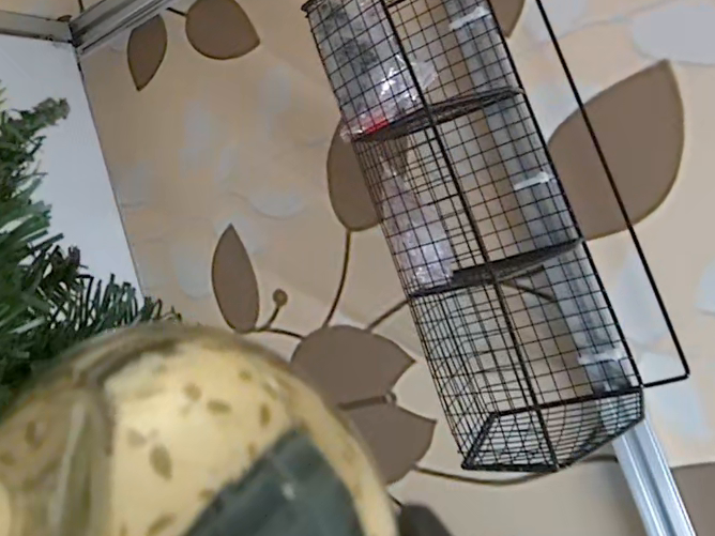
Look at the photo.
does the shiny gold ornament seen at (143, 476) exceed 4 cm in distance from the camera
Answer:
yes
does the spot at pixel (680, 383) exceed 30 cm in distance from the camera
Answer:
yes
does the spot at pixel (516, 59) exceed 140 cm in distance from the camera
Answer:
no
